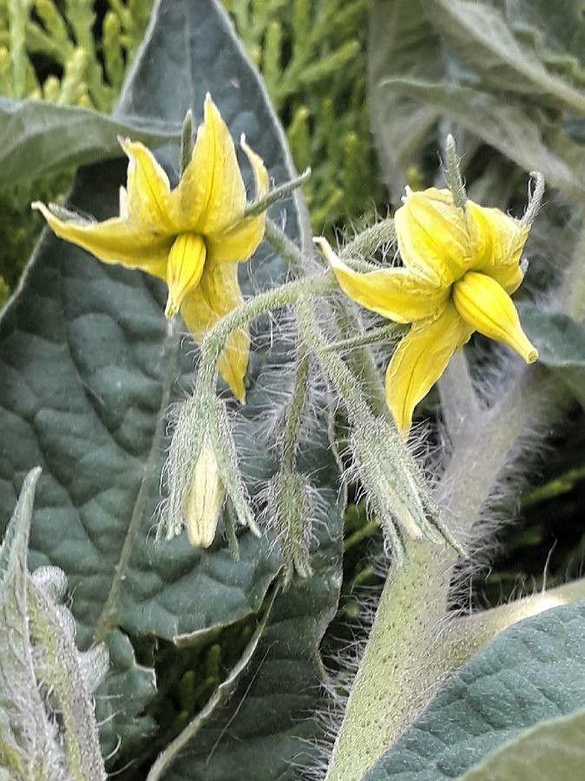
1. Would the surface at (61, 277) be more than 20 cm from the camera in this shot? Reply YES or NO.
NO
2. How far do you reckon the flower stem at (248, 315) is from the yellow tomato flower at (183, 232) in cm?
Around 0.9 cm
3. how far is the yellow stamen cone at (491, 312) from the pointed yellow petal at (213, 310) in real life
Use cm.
Around 2.6 cm
